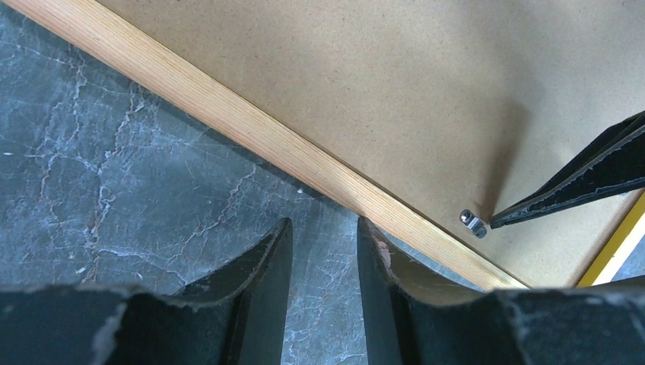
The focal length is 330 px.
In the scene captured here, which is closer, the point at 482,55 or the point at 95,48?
the point at 95,48

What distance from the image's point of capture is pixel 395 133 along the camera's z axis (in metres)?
0.150

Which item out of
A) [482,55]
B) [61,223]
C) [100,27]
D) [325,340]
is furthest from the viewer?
[325,340]

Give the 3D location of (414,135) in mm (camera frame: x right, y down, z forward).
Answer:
(40, -22, 154)

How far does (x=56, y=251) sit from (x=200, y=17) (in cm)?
10.7

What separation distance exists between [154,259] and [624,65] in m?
0.265

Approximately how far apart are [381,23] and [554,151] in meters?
0.125

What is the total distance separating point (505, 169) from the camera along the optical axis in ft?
0.578

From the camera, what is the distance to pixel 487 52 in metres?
0.155

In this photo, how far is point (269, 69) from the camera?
0.415 ft

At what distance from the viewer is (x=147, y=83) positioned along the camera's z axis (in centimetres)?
11.1

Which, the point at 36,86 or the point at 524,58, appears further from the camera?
the point at 524,58

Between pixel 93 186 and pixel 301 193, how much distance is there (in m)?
0.084

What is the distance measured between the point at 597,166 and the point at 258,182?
137 millimetres

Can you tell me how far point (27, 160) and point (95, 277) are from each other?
0.172 feet

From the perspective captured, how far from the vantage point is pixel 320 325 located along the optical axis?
0.178 metres

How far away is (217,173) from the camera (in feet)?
0.460

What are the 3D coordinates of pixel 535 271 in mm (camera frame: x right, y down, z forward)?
(131, 55, 205)

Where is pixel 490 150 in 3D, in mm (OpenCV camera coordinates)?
(84, -17, 169)

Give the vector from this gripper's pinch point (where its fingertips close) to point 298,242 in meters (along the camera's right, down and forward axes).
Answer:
(-0.012, 0.010, 0.011)

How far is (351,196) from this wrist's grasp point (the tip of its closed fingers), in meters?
0.019

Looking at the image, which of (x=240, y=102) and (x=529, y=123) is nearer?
(x=240, y=102)

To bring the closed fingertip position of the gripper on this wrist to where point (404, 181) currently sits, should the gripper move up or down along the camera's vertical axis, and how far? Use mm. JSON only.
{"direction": "up", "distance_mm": 20}

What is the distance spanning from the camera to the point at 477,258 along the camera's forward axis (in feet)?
0.573

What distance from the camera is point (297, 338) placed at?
0.175 metres

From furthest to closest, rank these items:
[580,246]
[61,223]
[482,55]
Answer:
[580,246] > [482,55] > [61,223]

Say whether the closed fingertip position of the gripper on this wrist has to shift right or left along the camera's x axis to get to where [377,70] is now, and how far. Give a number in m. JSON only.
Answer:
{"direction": "right", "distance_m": 0.023}
